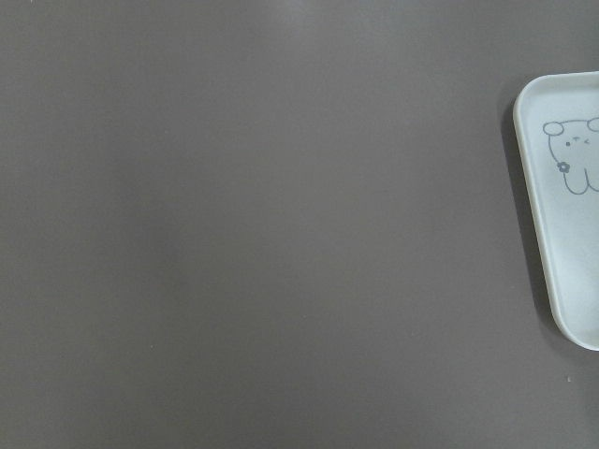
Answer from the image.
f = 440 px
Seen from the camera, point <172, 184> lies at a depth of 326 millimetres.
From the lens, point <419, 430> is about 317 millimetres away.
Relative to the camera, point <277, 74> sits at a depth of 345 millimetres.
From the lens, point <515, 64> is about 364 millimetres away.
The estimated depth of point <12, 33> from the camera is 331 millimetres.
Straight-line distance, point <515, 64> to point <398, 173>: 142 millimetres.
